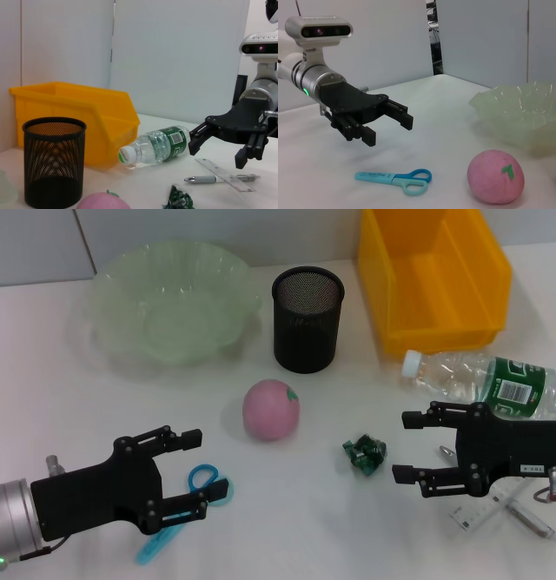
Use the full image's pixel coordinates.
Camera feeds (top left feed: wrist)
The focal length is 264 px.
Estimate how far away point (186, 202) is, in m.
0.346
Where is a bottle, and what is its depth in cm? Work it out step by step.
Location: (156, 146)
Endpoints: (150, 131), (158, 163)
Size in the image = √((158 − 150)² + (163 − 131)²) = 33 px
Physical size ≈ 6.1 cm
Distance from the camera = focal length × physical size ÷ size in the image = 264 × 6.1 ÷ 33 = 48.8 cm
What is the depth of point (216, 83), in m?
0.798
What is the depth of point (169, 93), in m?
0.849
